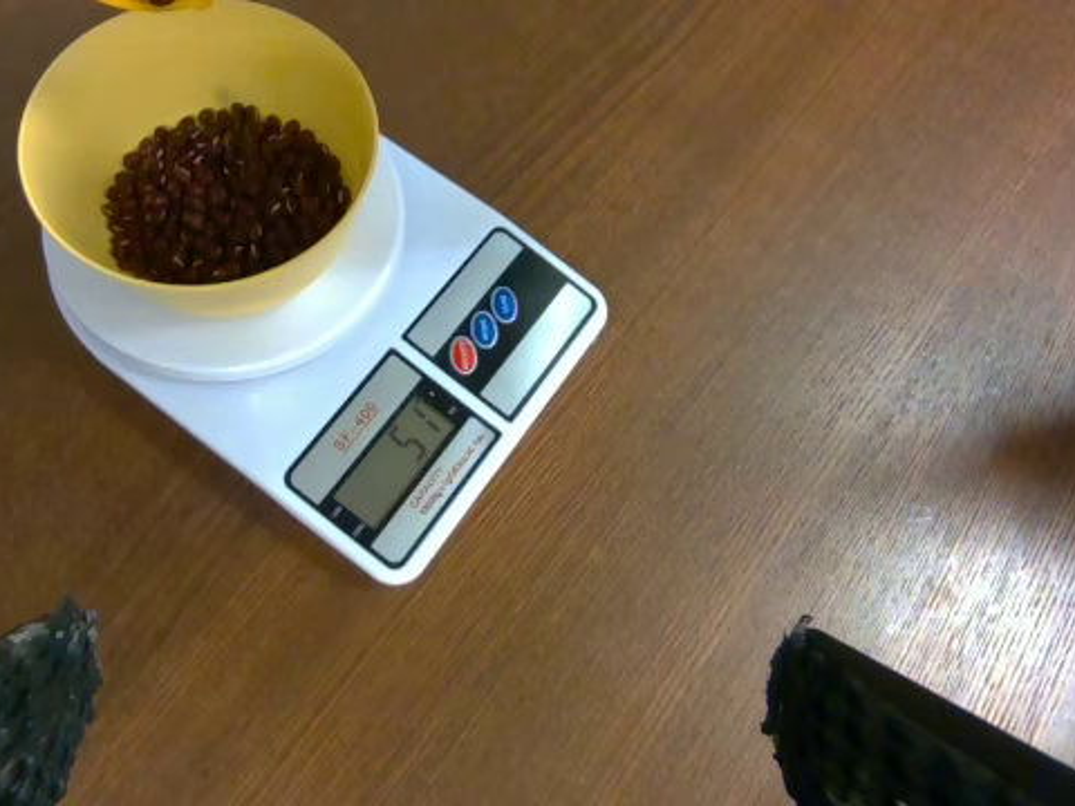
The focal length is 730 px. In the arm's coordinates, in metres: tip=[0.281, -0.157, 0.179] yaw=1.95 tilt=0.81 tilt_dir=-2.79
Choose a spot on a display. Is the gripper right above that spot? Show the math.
Display: at (402, 455)
Spot straight below the gripper: (425, 669)
Error right in the picture ≈ -0.011 m
Error up in the picture ≈ 0.078 m
Picture right, in the arm's axes = (cos(yaw), sin(yaw)) = (cos(1.95), sin(1.95)) = (-0.370, 0.929)
Picture up, in the arm's axes = (-sin(yaw), cos(yaw)) = (-0.929, -0.370)
Move = error right × picture right + error up × picture up = -0.011 × (-0.370, 0.929) + 0.078 × (-0.929, -0.370) = (-0.068, -0.039) m
Target = tip + move = (0.281, -0.157) + (-0.068, -0.039) = (0.213, -0.196) m
Distance to move = √((-0.068)² + (-0.039)²) = 0.078 m
Lined up (within 0.02 m)? 0.078 ≥ 0.02, so no
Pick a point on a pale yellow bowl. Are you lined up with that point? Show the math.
Pale yellow bowl: at (162, 66)
Spot straight below the gripper: (425, 669)
Error right in the picture ≈ -0.105 m
Error up in the picture ≈ 0.215 m
Picture right, in the arm's axes = (cos(yaw), sin(yaw)) = (cos(1.95), sin(1.95)) = (-0.370, 0.929)
Picture up, in the arm's axes = (-sin(yaw), cos(yaw)) = (-0.929, -0.370)
Move = error right × picture right + error up × picture up = -0.105 × (-0.370, 0.929) + 0.215 × (-0.929, -0.370) = (-0.161, -0.177) m
Target = tip + move = (0.281, -0.157) + (-0.161, -0.177) = (0.120, -0.334) m
Distance to move = √((-0.161)² + (-0.177)²) = 0.239 m
Lined up (within 0.02 m)? 0.239 ≥ 0.02, so no
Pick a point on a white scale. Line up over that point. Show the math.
White scale: at (366, 395)
Spot straight below the gripper: (425, 669)
Error right in the picture ≈ -0.026 m
Error up in the picture ≈ 0.101 m
Picture right, in the arm's axes = (cos(yaw), sin(yaw)) = (cos(1.95), sin(1.95)) = (-0.370, 0.929)
Picture up, in the arm's axes = (-sin(yaw), cos(yaw)) = (-0.929, -0.370)
Move = error right × picture right + error up × picture up = -0.026 × (-0.370, 0.929) + 0.101 × (-0.929, -0.370) = (-0.084, -0.062) m
Target = tip + move = (0.281, -0.157) + (-0.084, -0.062) = (0.197, -0.219) m
Distance to move = √((-0.084)² + (-0.062)²) = 0.104 m
Lined up before moving (within 0.02 m)? 0.104 ≥ 0.02, so no
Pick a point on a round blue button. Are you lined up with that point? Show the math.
Round blue button: at (505, 303)
Spot straight below the gripper: (425, 669)
Error right in the picture ≈ 0.030 m
Error up in the picture ≈ 0.144 m
Picture right, in the arm's axes = (cos(yaw), sin(yaw)) = (cos(1.95), sin(1.95)) = (-0.370, 0.929)
Picture up, in the arm's axes = (-sin(yaw), cos(yaw)) = (-0.929, -0.370)
Move = error right × picture right + error up × picture up = 0.030 × (-0.370, 0.929) + 0.144 × (-0.929, -0.370) = (-0.145, -0.025) m
Target = tip + move = (0.281, -0.157) + (-0.145, -0.025) = (0.136, -0.182) m
Distance to move = √((-0.145)² + (-0.025)²) = 0.147 m
Lined up (within 0.02 m)? 0.147 ≥ 0.02, so no
